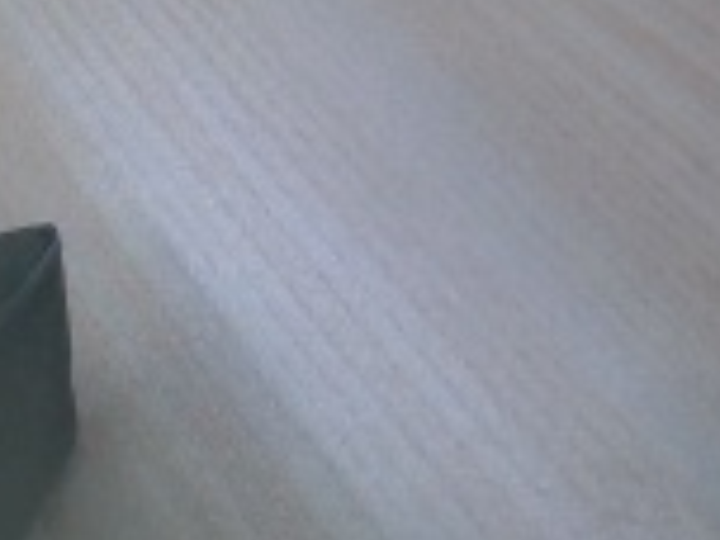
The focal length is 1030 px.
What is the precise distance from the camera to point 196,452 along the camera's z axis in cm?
10.5

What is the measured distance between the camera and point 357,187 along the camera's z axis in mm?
118

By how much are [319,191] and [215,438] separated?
30mm

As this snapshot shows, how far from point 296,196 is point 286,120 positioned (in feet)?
0.034

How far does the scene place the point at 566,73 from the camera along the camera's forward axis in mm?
123

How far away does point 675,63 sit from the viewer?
123mm

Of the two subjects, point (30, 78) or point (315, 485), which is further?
point (30, 78)

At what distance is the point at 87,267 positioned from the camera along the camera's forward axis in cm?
11.4

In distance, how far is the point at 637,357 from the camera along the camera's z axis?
10.7cm

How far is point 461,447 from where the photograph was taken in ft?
0.341

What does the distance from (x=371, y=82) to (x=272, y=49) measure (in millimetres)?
13

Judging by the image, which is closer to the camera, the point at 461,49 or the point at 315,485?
the point at 315,485

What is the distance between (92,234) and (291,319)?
0.082ft

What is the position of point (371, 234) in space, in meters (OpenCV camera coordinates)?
(0.001, -0.004, 0.115)

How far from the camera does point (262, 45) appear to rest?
0.415 ft

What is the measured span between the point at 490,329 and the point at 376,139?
0.088ft

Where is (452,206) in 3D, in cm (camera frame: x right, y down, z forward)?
(1.0, -0.7, 11.6)

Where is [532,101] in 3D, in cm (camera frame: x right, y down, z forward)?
(2.1, -2.0, 12.1)

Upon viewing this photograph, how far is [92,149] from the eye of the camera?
0.121 metres

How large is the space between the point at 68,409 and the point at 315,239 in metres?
0.031
